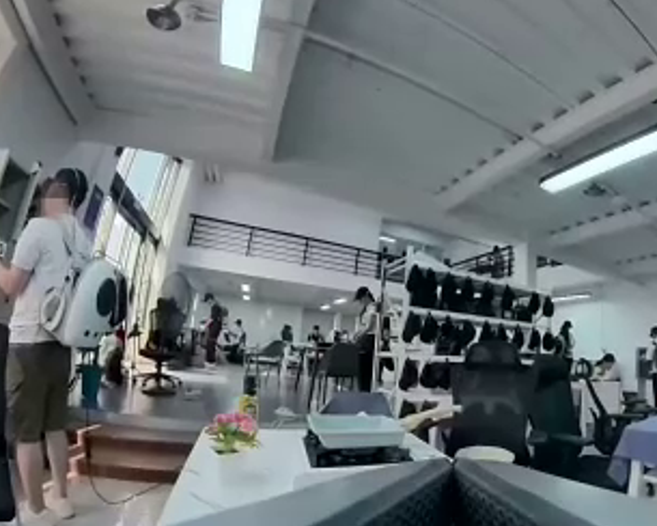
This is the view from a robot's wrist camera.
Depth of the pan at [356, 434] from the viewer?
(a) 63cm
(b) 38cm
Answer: (a) 63cm
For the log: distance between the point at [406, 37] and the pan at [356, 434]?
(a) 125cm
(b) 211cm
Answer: (b) 211cm
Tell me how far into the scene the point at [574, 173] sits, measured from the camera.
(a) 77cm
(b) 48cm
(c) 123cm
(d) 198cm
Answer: (d) 198cm
